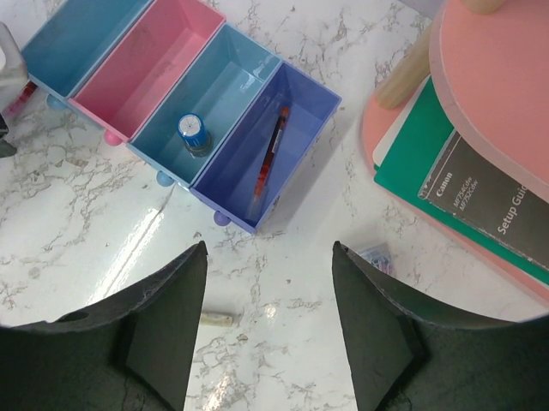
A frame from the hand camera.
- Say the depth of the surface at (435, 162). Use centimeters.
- 37.8 centimeters
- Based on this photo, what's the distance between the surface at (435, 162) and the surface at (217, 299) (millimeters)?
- 292 millimeters
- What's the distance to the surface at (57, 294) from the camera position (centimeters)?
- 37.4 centimeters
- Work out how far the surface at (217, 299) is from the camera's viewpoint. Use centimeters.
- 38.2 centimeters
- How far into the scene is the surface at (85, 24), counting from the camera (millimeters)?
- 376 millimeters
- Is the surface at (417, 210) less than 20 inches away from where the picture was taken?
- yes
